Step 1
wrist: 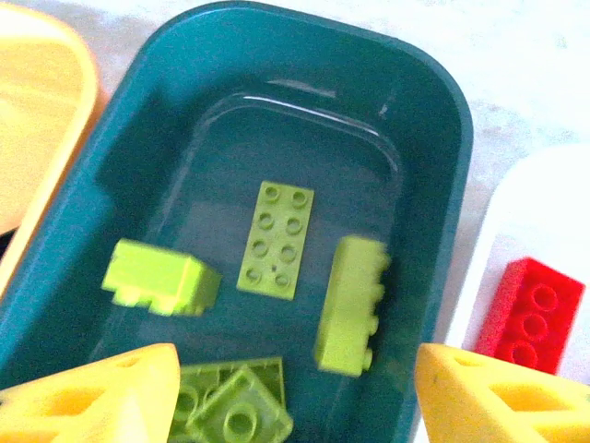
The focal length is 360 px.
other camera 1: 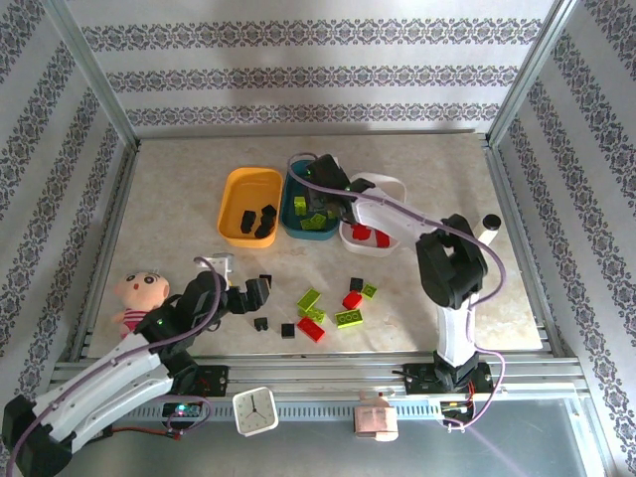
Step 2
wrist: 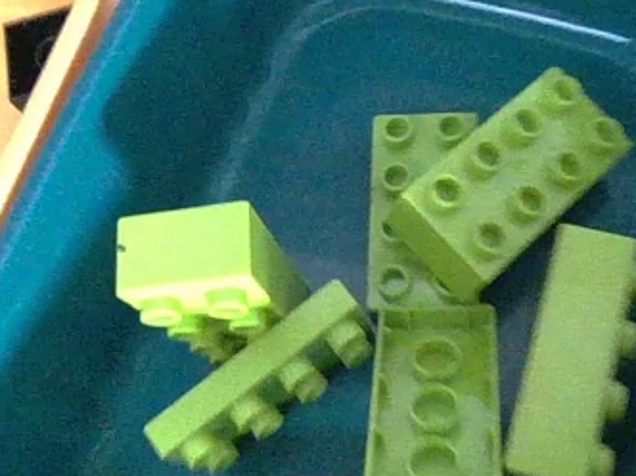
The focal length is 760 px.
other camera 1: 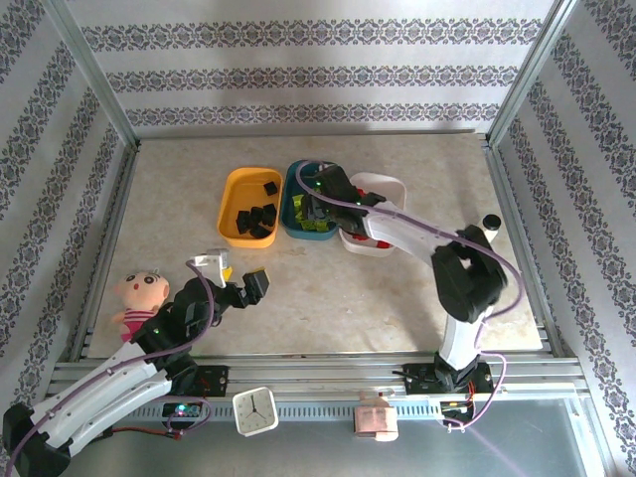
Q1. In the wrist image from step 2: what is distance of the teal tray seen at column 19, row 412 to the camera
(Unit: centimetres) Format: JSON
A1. {"value_cm": 19.2}

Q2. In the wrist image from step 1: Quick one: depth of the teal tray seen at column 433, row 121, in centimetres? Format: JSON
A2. {"value_cm": 18.1}

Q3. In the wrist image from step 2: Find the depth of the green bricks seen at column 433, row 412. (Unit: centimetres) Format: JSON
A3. {"value_cm": 18.9}

